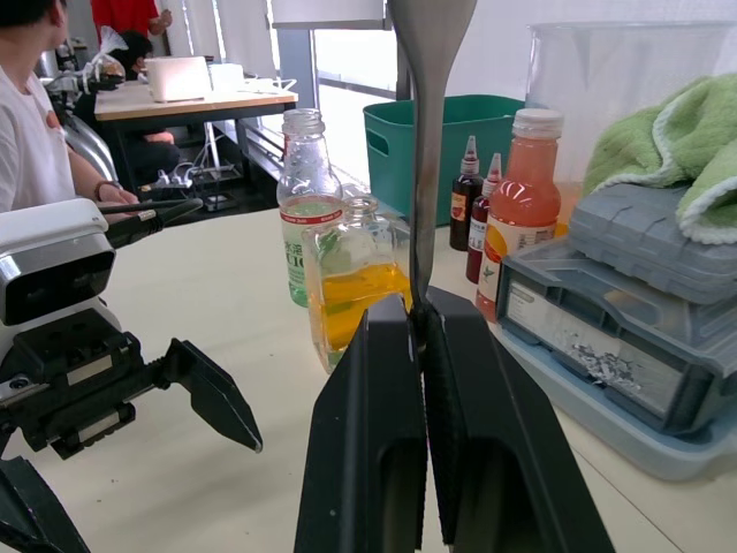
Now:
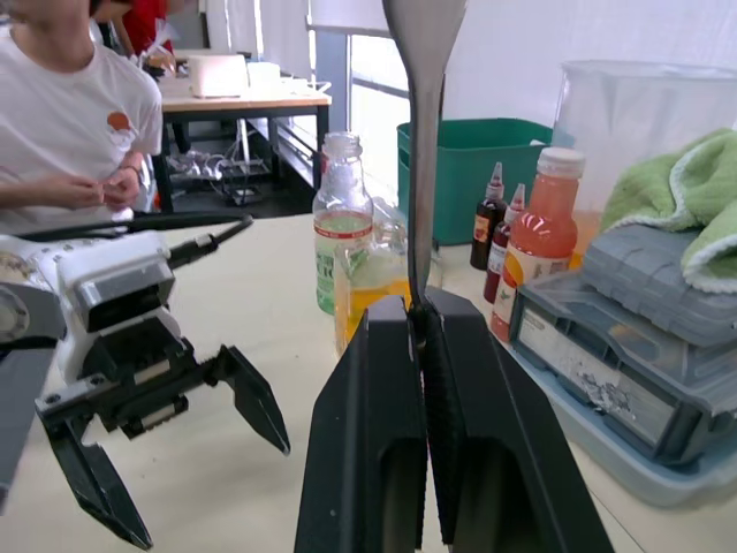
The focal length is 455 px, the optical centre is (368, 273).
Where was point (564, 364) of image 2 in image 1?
[558, 337]
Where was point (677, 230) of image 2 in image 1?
[666, 186]
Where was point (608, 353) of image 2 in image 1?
[606, 319]
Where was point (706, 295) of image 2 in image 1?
[706, 247]
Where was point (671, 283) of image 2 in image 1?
[667, 239]
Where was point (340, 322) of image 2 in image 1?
[314, 314]
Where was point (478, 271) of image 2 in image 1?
[459, 252]
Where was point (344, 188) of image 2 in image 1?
[310, 170]
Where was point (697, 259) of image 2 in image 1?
[694, 208]
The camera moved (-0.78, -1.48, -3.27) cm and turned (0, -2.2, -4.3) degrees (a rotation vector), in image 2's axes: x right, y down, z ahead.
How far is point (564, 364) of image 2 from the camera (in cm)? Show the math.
In image 1: (558, 337)
Lens distortion: small
Without the rotation = (558, 337) rotated by (0, 2.2, 4.3) degrees = (573, 353)
Parallax in y = 353 - 364 = -11 px
Pixels from centre = 353 - 273 = 80 px
Depth = (focal length * move down - pixels from centre * move ahead) / parallax = (455 * (-1.48) - 80 * (-3.27)) / (-11) = (-673.4 - (-261.6)) / (-11) = -411.8 / (-11) = 37.4 cm
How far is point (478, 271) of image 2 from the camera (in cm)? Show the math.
In image 1: (459, 252)
Lens distortion: small
Without the rotation = (459, 252) rotated by (0, 2.2, 4.3) degrees = (479, 259)
Parallax in y = 259 - 271 = -12 px
Pixels from centre = 259 - 273 = -14 px
Depth = (focal length * move down - pixels from centre * move ahead) / parallax = (455 * (-1.48) - (-14) * (-3.27)) / (-12) = (-673.4 - 45.78) / (-12) = -719.18 / (-12) = 59.9 cm
